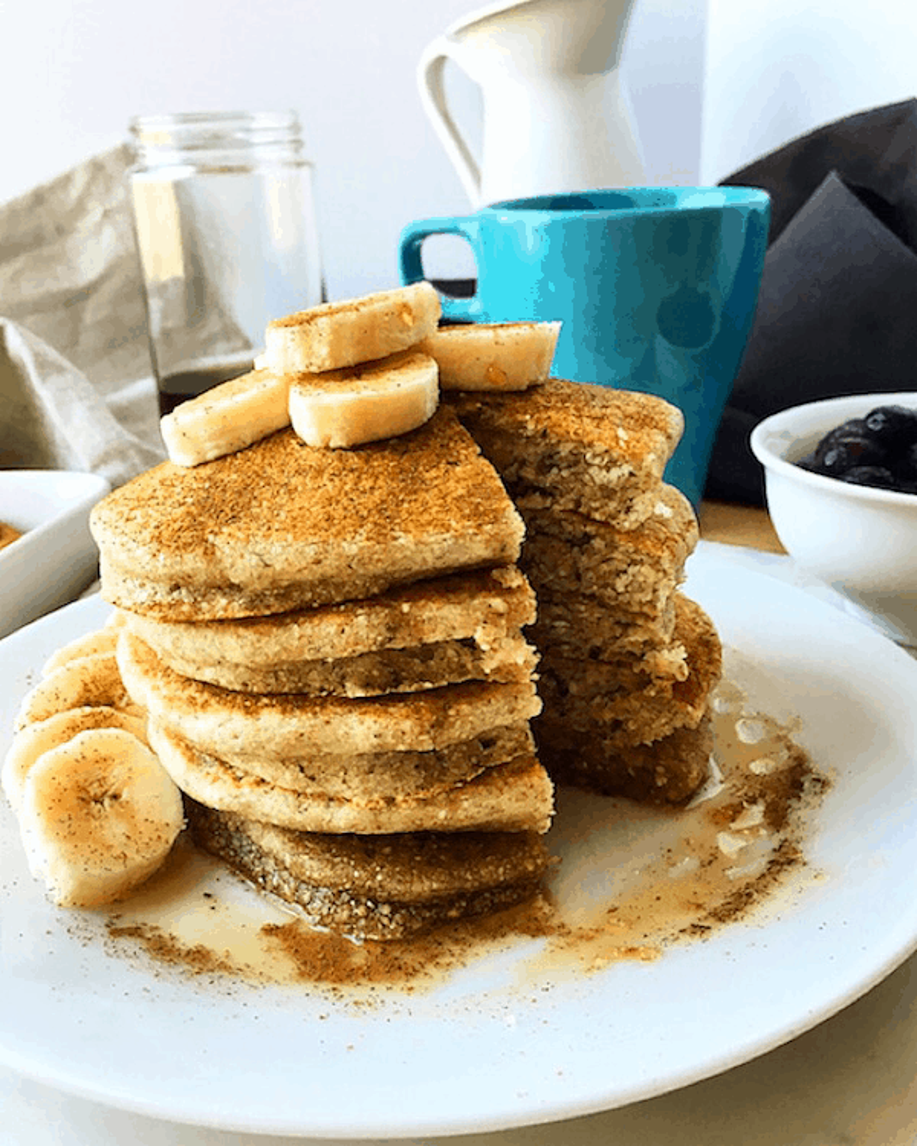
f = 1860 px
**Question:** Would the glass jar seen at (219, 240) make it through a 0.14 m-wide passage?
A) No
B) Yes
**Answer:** B

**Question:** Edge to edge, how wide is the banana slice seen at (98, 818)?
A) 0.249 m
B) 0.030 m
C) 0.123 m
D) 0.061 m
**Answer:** B

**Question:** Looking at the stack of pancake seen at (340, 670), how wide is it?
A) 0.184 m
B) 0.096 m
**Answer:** B

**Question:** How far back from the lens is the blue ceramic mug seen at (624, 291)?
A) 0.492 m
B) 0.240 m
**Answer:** A

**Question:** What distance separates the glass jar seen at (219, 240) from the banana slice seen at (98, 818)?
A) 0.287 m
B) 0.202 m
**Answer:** A

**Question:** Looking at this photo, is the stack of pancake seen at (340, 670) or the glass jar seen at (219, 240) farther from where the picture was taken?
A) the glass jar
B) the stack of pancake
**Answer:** A

